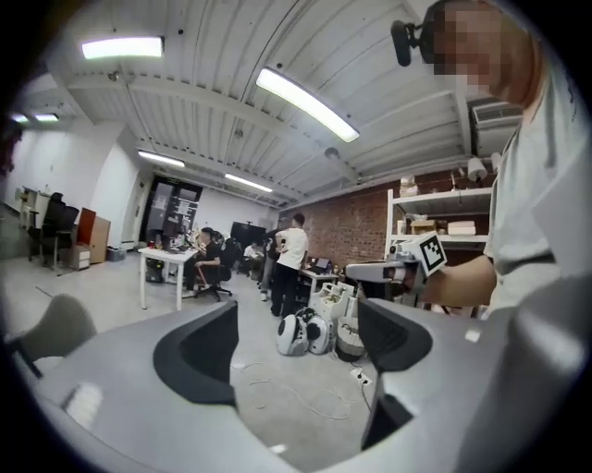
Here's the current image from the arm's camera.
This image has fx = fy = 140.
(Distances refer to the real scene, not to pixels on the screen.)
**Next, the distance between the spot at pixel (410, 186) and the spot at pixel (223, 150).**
3.46 m.

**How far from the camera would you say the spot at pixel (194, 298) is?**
1.89 m.

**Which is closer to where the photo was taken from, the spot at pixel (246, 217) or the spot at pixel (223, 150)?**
The spot at pixel (223, 150).

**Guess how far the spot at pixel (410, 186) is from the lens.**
1.30 m.

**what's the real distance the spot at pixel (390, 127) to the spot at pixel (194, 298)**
3.99 m.

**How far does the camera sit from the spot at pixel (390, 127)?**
1.43 m.

